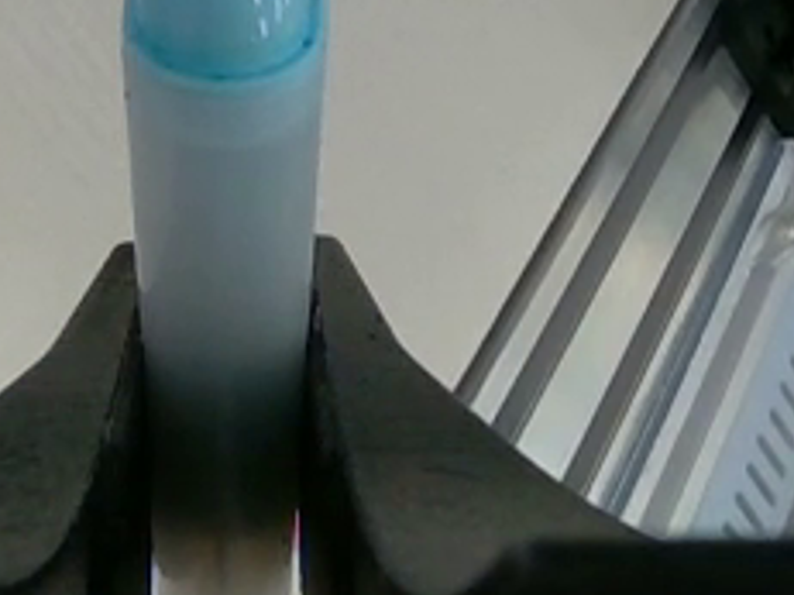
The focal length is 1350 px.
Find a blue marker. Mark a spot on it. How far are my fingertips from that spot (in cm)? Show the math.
Where the fingertips would meet: pixel (224, 270), depth ≈ 14.9 cm
Blue marker: pixel (225, 25), depth ≈ 8.9 cm
Ahead = object depth - fingertip depth = 8.9 - 14.9 = -6.0 cm
Right of the fingertips ≈ 0.1 cm
Down from the fingertips ≈ -2.4 cm
Distance = sqrt(ahead^2 + right^2 + down^2) = sqrt((-6.0)^2 + 0.1^2 + (-2.4)^2) = 6.5 cm
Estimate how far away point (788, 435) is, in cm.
42.4
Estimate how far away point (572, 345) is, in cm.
36.7
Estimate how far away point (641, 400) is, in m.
0.381
